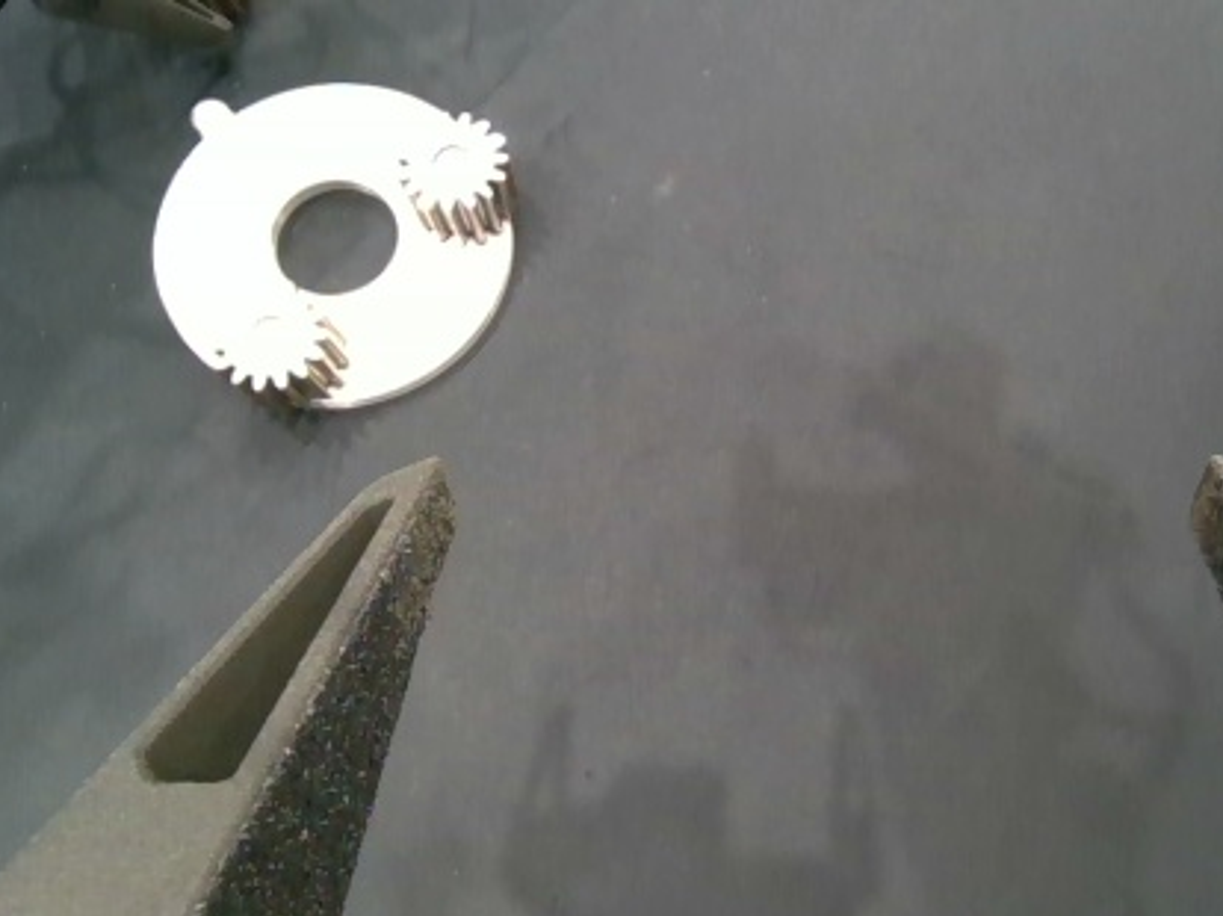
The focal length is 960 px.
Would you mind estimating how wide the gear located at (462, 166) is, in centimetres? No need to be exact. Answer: 4 centimetres
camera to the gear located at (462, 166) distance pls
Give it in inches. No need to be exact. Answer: 15 inches
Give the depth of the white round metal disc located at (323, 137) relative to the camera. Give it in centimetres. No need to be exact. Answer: 39 centimetres
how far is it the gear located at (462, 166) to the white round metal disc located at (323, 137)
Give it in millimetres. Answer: 65 millimetres
